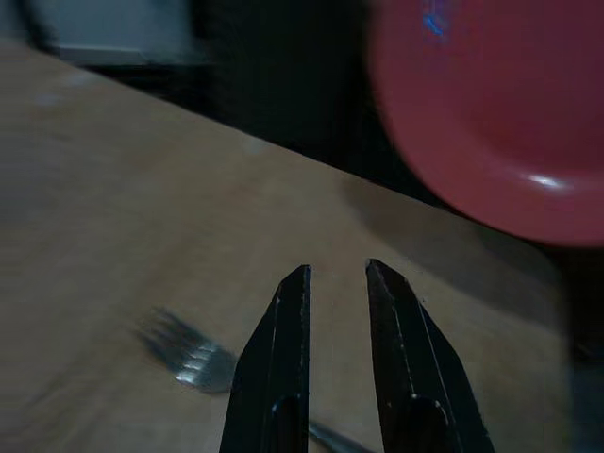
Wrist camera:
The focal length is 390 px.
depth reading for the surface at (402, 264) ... 270 millimetres
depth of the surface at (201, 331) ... 216 millimetres
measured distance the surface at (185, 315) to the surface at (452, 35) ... 235 millimetres
